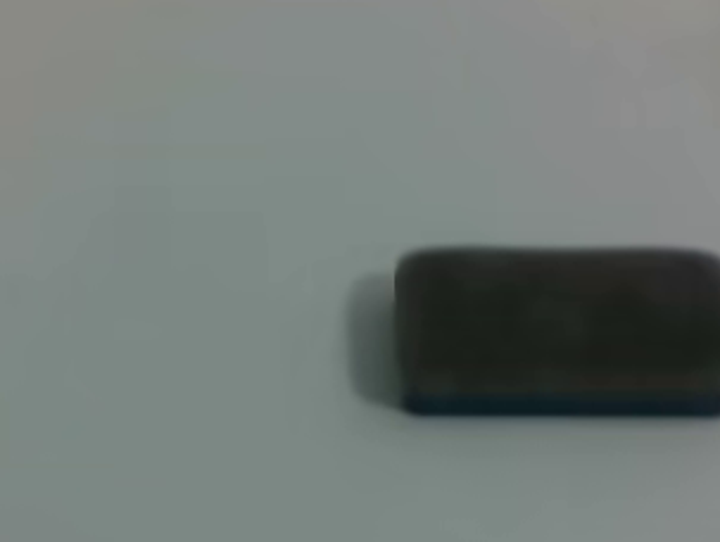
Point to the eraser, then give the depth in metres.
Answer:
(576, 331), 0.467 metres

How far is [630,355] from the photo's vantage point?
46.2 cm

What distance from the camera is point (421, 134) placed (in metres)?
0.556

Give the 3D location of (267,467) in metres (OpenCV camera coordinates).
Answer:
(-0.029, 0.063, 0.458)

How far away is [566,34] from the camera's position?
0.593m

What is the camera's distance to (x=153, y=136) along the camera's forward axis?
0.553 metres

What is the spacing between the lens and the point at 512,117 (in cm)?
56.3

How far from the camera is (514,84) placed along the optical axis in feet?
1.883

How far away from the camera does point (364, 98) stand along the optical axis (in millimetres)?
568

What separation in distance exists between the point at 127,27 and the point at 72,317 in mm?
149

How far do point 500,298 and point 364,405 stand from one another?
56mm

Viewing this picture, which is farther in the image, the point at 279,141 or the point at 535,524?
the point at 279,141

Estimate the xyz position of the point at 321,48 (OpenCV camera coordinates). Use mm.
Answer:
(-15, -88, 585)

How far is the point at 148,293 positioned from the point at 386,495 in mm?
115

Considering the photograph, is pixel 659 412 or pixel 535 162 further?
pixel 535 162

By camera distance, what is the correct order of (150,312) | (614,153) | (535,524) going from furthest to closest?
(614,153), (150,312), (535,524)

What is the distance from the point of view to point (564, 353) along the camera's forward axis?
1.514 ft

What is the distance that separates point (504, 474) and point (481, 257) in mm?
74
